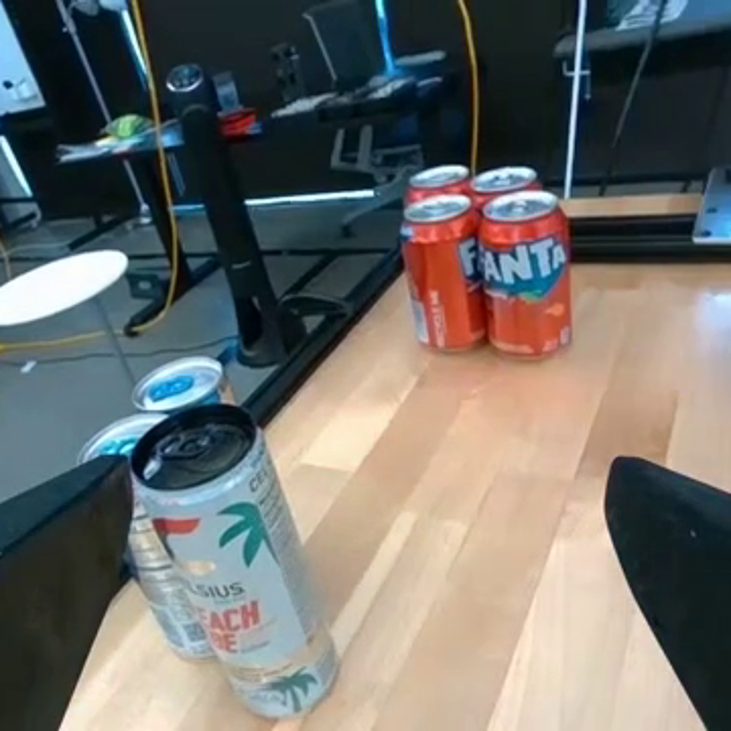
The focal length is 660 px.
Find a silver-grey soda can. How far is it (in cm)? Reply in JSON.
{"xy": [208, 488], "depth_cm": 25.7}
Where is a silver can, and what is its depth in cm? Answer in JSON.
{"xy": [185, 384], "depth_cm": 36.4}
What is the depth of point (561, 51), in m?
1.021
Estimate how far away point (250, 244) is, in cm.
276.6
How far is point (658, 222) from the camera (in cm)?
69.3
